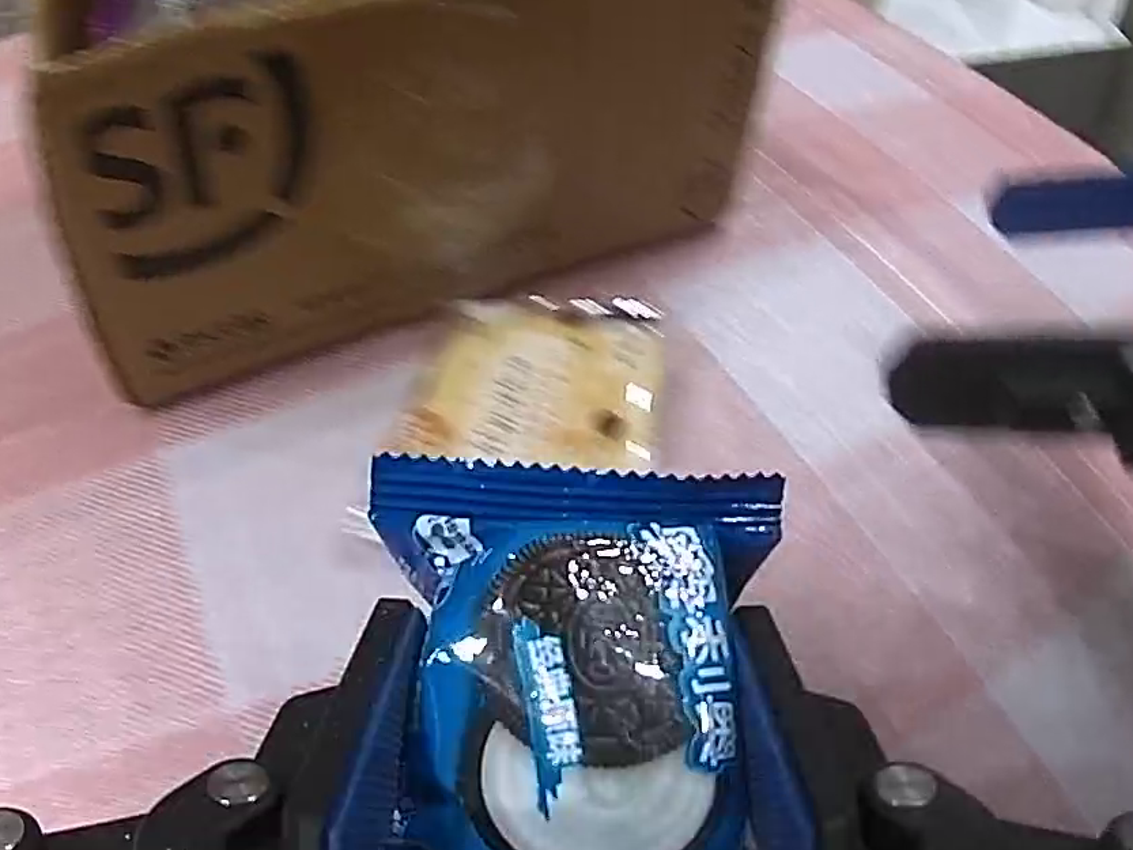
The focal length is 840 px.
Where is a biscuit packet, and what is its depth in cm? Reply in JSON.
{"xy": [543, 385], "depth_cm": 24.5}
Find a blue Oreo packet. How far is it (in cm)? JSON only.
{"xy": [584, 698], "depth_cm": 10.0}
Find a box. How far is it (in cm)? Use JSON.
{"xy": [393, 154], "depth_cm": 24.1}
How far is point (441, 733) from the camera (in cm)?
10.2
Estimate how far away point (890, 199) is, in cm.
35.6
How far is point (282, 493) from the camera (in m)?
0.229
